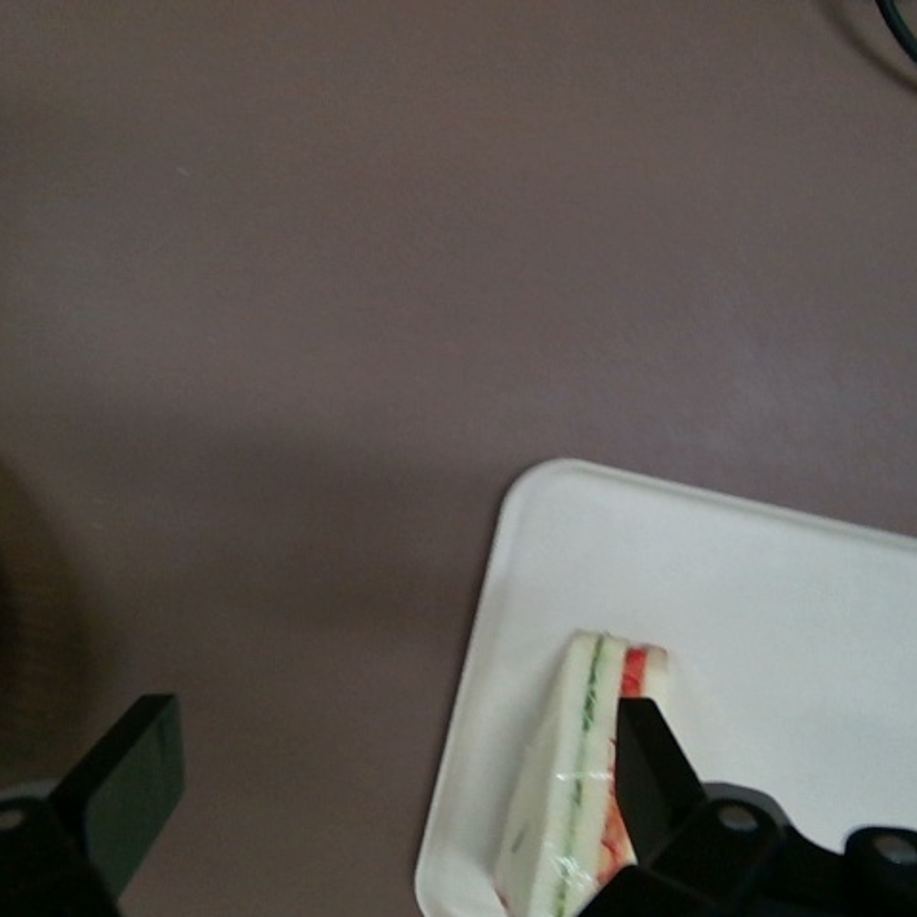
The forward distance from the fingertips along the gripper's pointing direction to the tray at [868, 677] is 19.7 cm.
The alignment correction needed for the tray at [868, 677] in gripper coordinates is 22.1 cm to the right and 8.8 cm down.
